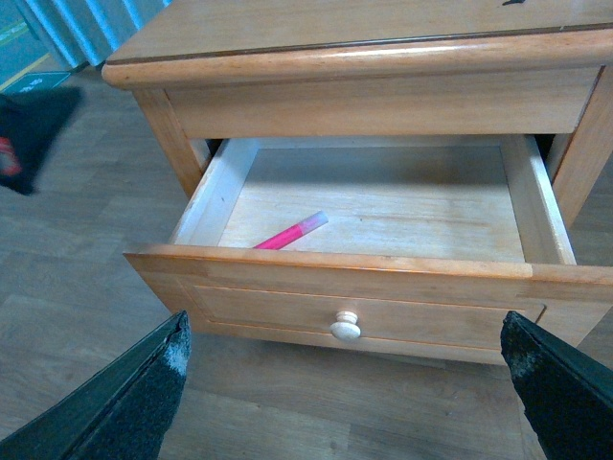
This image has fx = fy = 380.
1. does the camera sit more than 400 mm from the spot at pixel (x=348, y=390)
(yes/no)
Yes
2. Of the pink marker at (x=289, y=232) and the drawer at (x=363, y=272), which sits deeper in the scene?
pink marker
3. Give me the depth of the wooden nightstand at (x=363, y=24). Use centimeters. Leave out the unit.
32.2
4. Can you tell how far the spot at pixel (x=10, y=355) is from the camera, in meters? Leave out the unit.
0.758
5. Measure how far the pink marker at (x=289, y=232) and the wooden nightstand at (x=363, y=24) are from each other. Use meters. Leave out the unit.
0.219
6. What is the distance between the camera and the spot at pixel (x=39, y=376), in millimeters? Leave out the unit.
717
